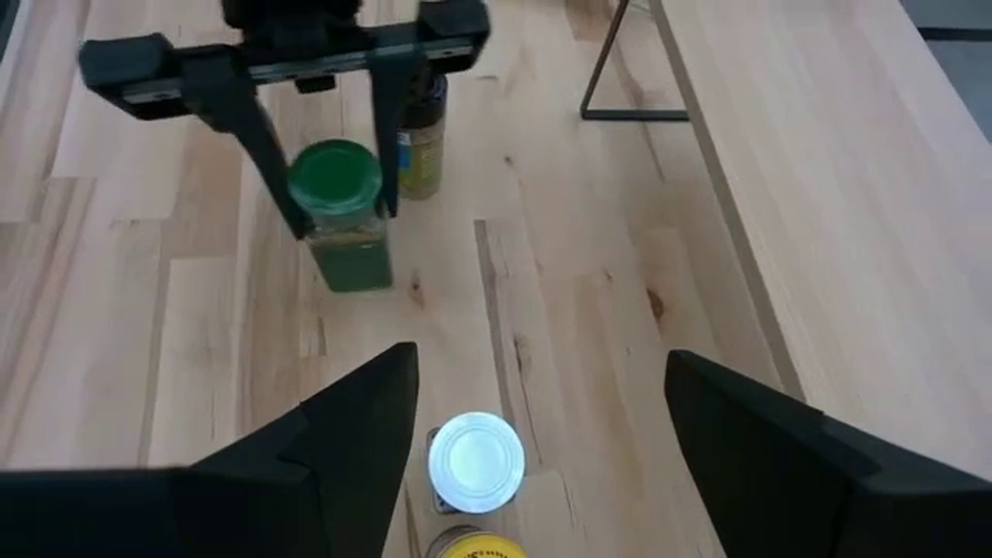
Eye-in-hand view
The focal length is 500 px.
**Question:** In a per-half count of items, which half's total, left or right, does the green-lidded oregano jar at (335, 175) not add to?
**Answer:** right

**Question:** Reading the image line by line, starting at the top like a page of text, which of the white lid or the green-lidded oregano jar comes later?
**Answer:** the white lid

